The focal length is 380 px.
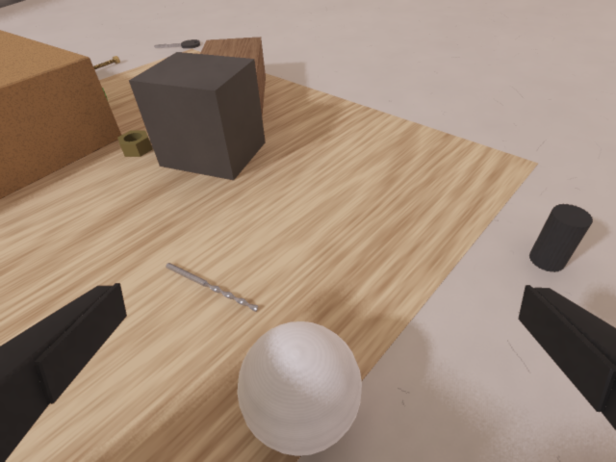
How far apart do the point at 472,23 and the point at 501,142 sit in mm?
280

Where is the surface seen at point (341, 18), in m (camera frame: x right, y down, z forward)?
(0.043, -0.275, 0.499)

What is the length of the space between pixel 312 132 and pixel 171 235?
132 millimetres

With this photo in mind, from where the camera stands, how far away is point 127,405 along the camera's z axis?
142mm

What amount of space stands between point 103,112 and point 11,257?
12.0 centimetres

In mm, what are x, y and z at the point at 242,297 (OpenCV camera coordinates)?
(-30, 31, 176)

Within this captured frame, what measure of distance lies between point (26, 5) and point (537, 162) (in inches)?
30.96

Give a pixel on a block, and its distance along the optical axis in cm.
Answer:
[201, 113], 21.7 cm

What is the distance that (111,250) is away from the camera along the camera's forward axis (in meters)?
0.202

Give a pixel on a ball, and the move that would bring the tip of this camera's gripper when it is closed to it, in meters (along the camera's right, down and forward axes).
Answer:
(299, 388), offset (-0.005, 0.024, 0.000)

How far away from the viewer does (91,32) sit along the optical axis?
500mm

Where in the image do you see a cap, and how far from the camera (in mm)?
(560, 237), 167 mm

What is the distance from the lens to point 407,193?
22.7cm

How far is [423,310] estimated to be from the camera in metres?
0.168

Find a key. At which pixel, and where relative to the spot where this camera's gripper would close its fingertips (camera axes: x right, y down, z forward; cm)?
(183, 44), offset (-14.5, -23.1, 33.2)

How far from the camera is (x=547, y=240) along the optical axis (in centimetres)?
17.3

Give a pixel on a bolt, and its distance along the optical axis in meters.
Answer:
[105, 64], 0.399 meters

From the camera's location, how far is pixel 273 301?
0.174 metres

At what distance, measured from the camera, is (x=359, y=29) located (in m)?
0.463

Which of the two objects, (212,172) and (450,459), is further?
(212,172)

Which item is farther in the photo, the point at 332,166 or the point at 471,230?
the point at 332,166

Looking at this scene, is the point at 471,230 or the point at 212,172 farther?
the point at 212,172

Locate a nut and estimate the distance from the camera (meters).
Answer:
[136, 146], 0.263 meters
